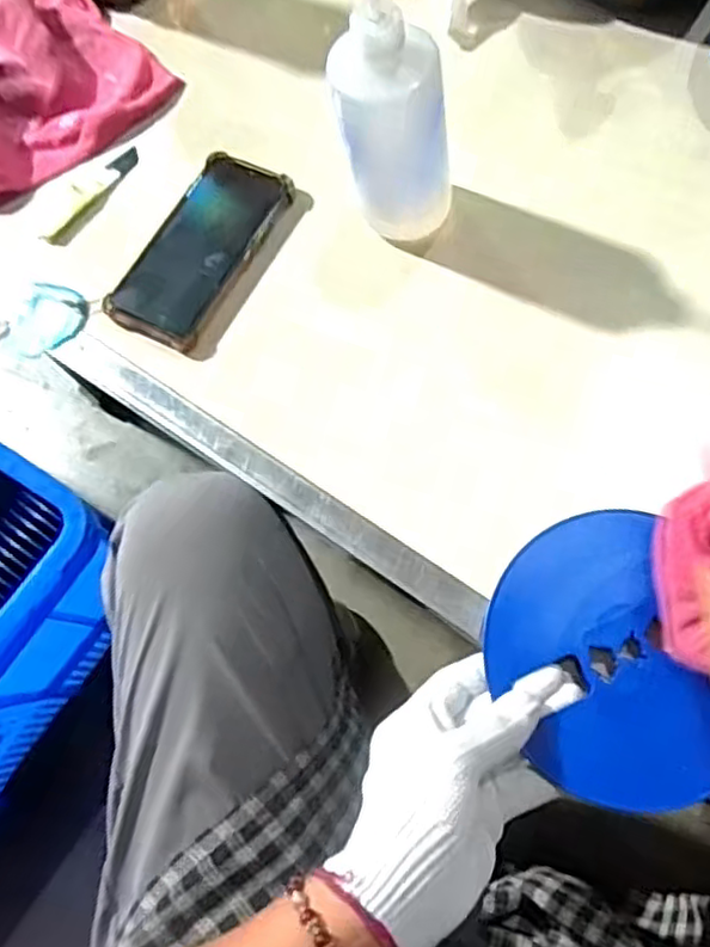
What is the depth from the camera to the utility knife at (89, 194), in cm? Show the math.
Edges: (39, 237), (135, 147)
Actual size parallel to the image plane ≈ 10.6 cm
Apparent size = √((135 - 39)² + (237 - 147)²) = 132 px
Focal length ≈ 770 px
Depth = focal length · actual size / apparent size = 770 · 10.6 / 132 = 61.8 cm
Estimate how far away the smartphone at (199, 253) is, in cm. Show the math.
Edges: (256, 166), (140, 335)
Actual size parallel to the image plane ≈ 15.6 cm
Apparent size = √((256 - 140)² + (335 - 166)²) = 205 px
Depth = focal length · actual size / apparent size = 770 · 15.6 / 205 = 58.6 cm
